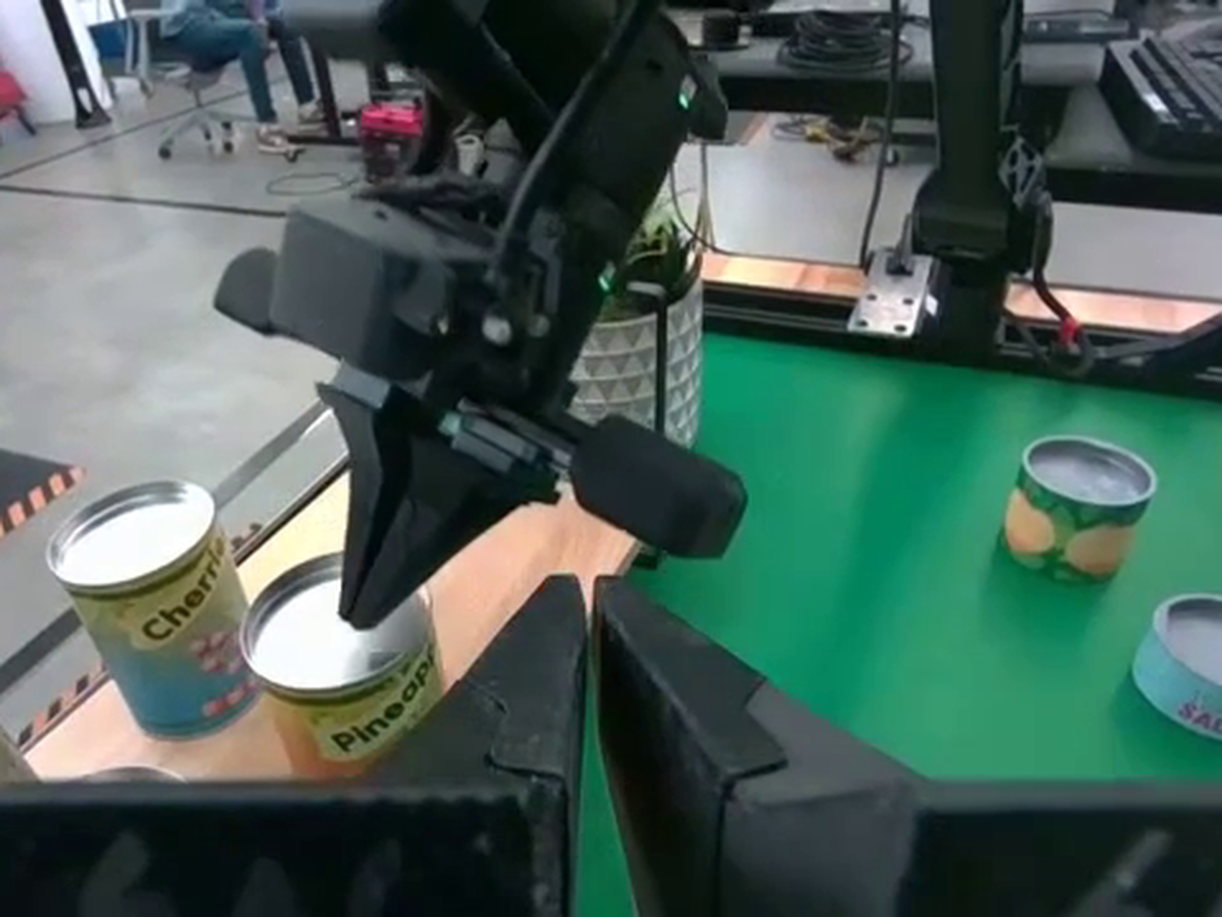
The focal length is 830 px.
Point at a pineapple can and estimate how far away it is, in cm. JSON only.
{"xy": [337, 668], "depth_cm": 27.3}
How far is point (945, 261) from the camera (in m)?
0.63
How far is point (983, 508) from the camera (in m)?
0.52
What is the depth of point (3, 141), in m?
5.23
